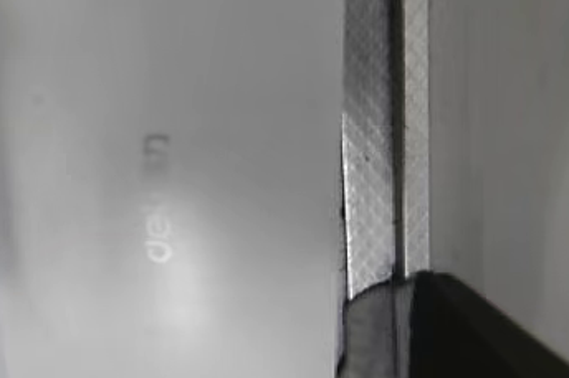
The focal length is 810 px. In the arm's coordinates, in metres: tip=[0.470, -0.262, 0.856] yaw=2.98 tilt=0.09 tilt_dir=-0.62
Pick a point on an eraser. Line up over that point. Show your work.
Eraser: pixel (146, 127)
Where the gripper would land: (198, 259)
Offset right in the image ≈ -0.009 m
Offset up in the image ≈ 0.024 m
Image right, in the arm's axes = (cos(yaw), sin(yaw)) = (cos(2.98), sin(2.98)) = (-0.987, 0.161)
Image up, in the arm's axes = (-sin(yaw), cos(yaw)) = (-0.161, -0.987)
Move = offset right × image right + offset up × image up = -0.009 × (-0.987, 0.161) + 0.024 × (-0.161, -0.987) = (0.005, -0.025) m
New position = tip + move = (0.470, -0.262) + (0.005, -0.025) = (0.475, -0.287) m
Distance to move = √(0.005² + (-0.025)²) = 0.025 m
Already lined up (within 0.02 m)? 0.025 ≥ 0.02, so no
